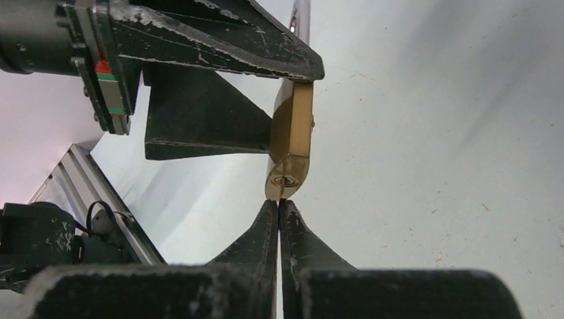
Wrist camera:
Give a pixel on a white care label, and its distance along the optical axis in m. no white care label in view
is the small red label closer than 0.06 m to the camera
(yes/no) no
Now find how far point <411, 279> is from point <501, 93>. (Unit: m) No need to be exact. 0.32 m
